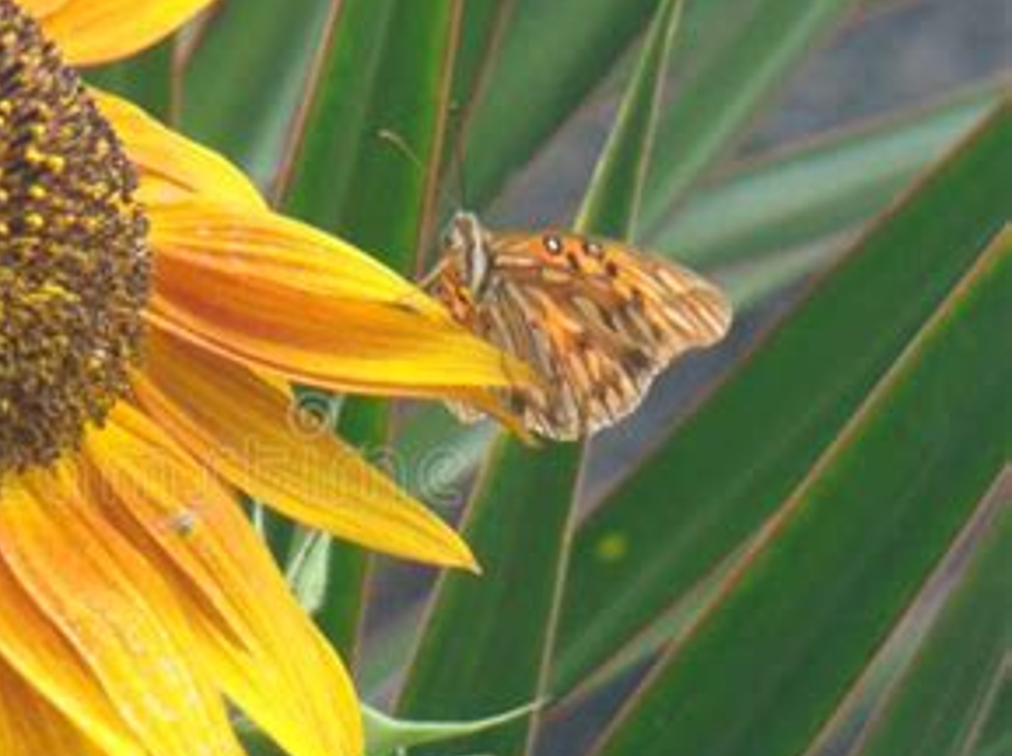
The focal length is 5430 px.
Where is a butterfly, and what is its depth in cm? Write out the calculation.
Position in the image: (572, 320)
Edge pixels: (428, 281), (716, 341)
Apparent size = sqrt((716 - 428)^2 + (341 - 281)^2) = 294 px
Physical size: about 4.5 cm
Depth = focal length * physical size / apparent size = 5430 * 4.5 / 294 = 83.1 cm
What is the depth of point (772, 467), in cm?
99.5
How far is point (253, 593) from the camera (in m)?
0.732
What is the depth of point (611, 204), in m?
0.864
